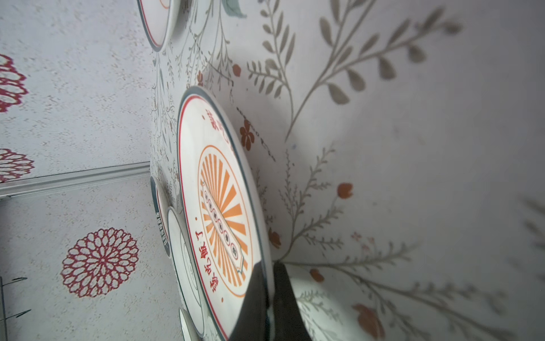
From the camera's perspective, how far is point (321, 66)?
0.229 ft

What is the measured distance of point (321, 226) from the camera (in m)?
0.082

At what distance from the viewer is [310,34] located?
0.234ft

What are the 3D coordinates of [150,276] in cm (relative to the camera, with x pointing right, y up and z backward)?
(-37.6, -32.4, -59.3)

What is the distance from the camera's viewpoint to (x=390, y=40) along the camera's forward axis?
0.052 metres

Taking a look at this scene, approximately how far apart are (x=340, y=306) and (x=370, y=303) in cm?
1.6

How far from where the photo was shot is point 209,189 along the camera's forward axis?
16.2cm

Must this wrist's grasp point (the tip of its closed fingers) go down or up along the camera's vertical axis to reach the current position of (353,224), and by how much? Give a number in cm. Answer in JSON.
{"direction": "up", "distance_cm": 3.0}

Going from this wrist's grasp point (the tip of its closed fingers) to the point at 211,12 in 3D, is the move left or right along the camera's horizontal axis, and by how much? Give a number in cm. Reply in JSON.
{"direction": "left", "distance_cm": 3.8}

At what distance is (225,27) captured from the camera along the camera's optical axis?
11.7 centimetres

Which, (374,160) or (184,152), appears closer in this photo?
(374,160)

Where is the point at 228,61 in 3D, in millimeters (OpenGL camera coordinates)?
(-27, 62, -121)

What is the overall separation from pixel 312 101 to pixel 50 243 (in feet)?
2.572

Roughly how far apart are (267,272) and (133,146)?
646 mm

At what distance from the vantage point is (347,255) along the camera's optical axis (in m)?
0.074

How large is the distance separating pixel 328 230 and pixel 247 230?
5.3cm

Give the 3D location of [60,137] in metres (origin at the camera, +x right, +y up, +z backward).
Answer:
(-0.481, 0.061, -0.434)

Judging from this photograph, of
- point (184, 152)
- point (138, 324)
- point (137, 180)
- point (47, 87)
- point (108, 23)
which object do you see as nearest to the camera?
point (184, 152)

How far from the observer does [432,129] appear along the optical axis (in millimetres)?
48

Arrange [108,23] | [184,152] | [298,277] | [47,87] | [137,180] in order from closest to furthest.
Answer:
[298,277]
[184,152]
[108,23]
[47,87]
[137,180]

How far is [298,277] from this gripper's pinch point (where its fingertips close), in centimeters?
1.8

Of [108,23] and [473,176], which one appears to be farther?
[108,23]

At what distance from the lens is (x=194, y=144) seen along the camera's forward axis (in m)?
0.165

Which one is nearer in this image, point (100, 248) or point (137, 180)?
point (100, 248)

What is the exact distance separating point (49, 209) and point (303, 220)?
2.573 ft

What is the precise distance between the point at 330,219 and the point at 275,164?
38 millimetres

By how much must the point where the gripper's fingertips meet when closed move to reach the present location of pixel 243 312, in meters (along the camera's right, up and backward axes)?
(-0.008, 0.004, 0.030)
